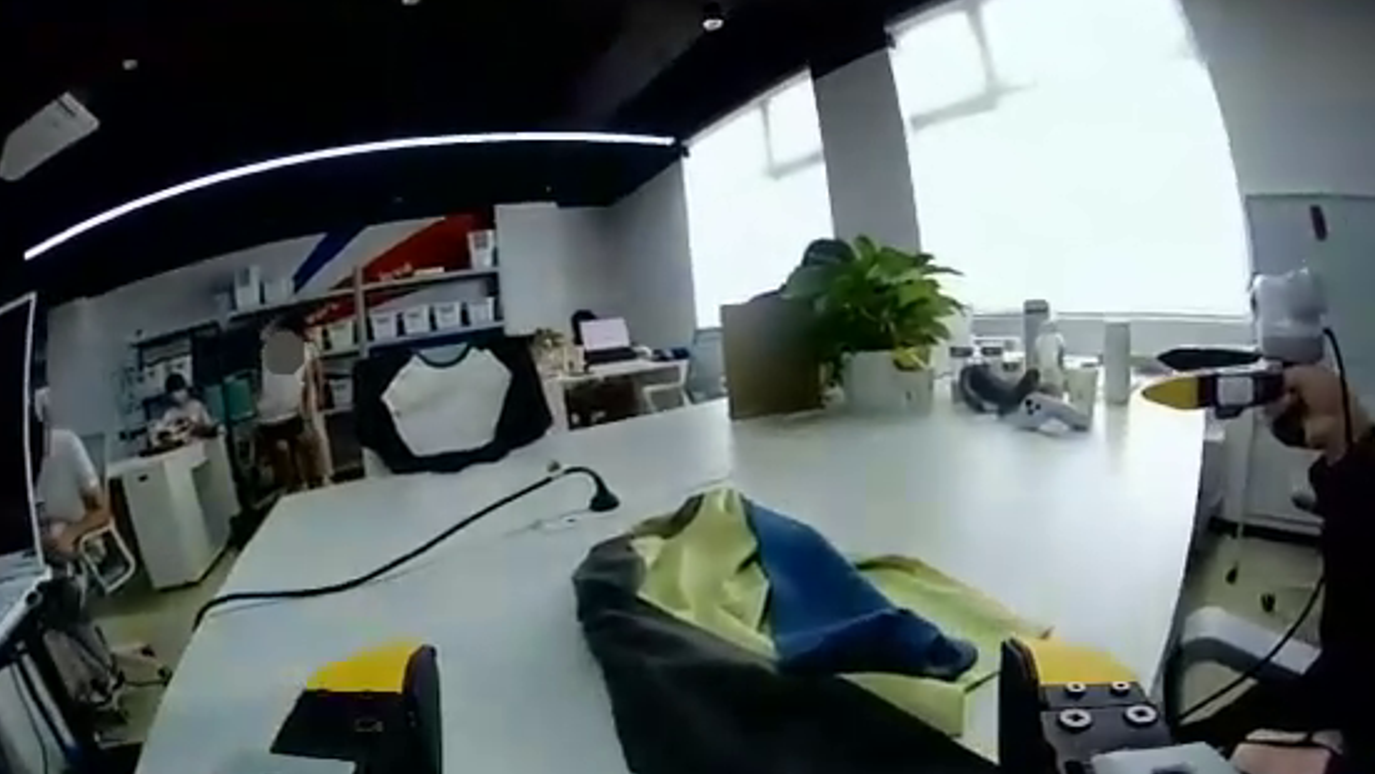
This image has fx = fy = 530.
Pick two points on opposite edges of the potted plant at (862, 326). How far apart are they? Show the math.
Physical size ≈ 30.9 cm
Edges: (843, 389), (887, 248)
Size in pixels = √((887 − 843)² + (389 − 248)²) = 148 px
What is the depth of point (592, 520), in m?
0.607
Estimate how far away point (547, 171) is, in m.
4.843
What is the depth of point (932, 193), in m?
2.542
